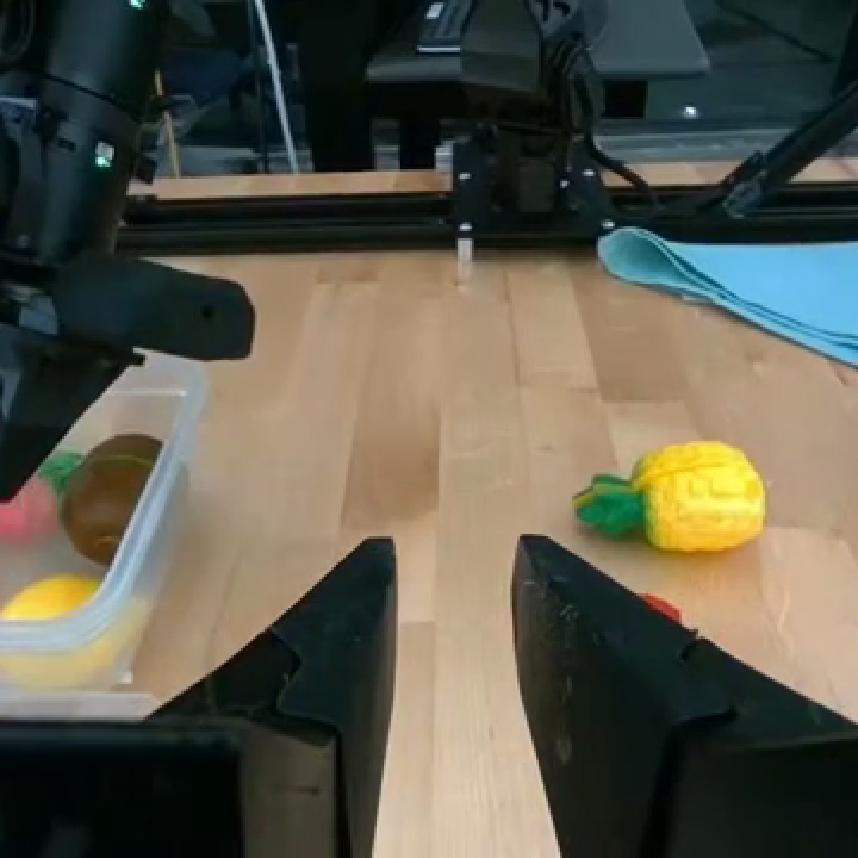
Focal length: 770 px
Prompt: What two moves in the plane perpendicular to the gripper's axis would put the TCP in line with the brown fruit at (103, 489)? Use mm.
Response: You'd move 134 millimeters to the left and 80 millimeters down.

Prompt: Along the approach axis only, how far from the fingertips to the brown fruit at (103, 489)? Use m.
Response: Estimated 0.208 meters.

